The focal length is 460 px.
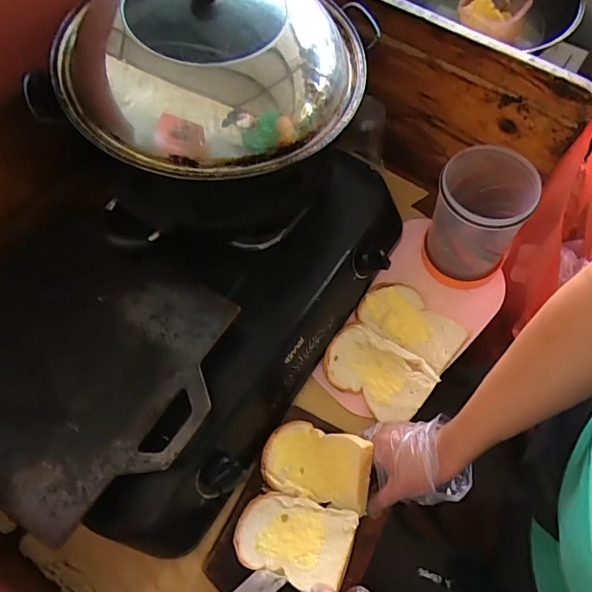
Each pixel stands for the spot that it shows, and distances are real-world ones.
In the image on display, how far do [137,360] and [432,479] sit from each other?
0.345 m

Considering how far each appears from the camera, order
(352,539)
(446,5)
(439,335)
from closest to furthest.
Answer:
(352,539), (439,335), (446,5)

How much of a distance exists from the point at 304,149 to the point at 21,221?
15.78 inches

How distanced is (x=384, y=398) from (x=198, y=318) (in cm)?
26.9

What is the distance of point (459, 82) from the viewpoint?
61.3 centimetres

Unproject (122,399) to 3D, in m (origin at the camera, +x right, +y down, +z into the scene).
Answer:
(-0.181, 0.111, 0.495)

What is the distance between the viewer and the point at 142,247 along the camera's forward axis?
573 millimetres

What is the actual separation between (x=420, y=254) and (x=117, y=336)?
44.9 cm

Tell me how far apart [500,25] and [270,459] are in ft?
2.500

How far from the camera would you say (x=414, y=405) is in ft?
1.977

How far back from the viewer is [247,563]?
0.504 meters

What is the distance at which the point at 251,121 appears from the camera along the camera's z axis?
19.82 inches

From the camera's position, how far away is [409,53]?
639mm

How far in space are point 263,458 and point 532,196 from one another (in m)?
0.503

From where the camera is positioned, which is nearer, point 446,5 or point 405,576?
point 446,5

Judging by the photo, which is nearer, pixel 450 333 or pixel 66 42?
pixel 66 42

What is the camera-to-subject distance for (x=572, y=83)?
1.699ft

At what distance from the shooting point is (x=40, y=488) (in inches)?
18.45

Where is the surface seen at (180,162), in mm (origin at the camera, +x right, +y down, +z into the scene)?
(-113, -131, 477)

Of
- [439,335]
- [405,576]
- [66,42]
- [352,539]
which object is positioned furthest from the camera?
[405,576]

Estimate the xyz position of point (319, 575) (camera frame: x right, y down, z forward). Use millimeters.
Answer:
(26, 299, 472)

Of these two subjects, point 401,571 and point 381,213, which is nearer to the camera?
point 381,213

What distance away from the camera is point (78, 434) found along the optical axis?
48.6 cm
